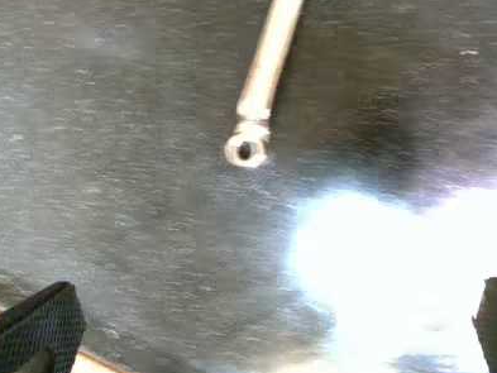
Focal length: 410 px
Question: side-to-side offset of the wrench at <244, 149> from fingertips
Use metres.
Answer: 0.021 metres to the left, more or less.

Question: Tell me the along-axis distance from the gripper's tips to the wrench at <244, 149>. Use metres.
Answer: Still 0.129 metres.

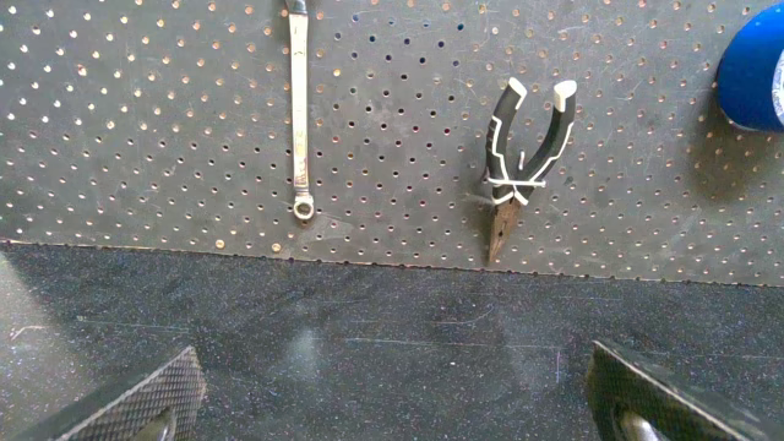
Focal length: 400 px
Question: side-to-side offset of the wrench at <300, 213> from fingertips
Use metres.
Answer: 0.089 metres to the left, more or less.

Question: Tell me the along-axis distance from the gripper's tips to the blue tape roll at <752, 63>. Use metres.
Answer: Still 0.251 metres.

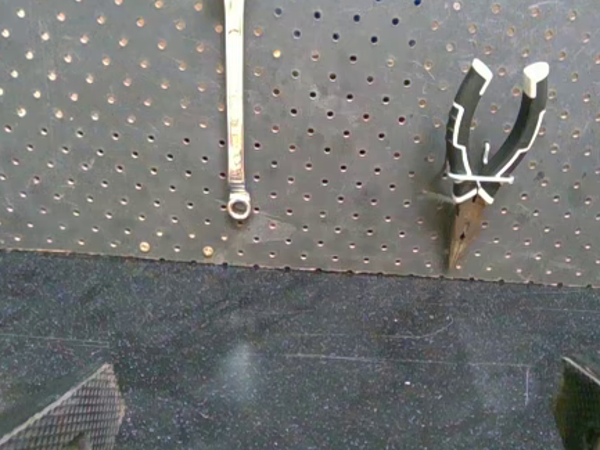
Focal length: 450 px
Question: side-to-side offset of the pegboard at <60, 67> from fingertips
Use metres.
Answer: 0.200 metres to the left, more or less.

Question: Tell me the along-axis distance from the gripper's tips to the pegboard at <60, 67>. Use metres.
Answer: Still 0.242 metres.

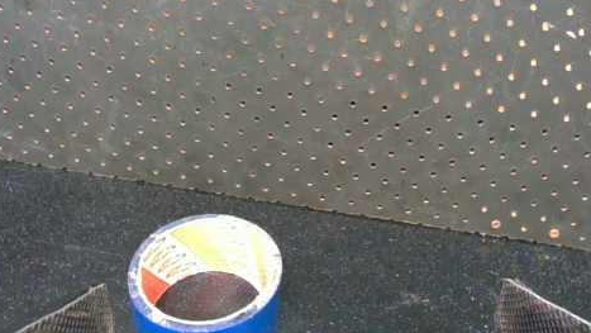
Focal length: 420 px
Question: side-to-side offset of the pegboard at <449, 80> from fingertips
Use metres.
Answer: 0.107 metres to the right, more or less.

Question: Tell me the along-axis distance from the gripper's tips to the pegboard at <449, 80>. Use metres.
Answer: Still 0.239 metres.

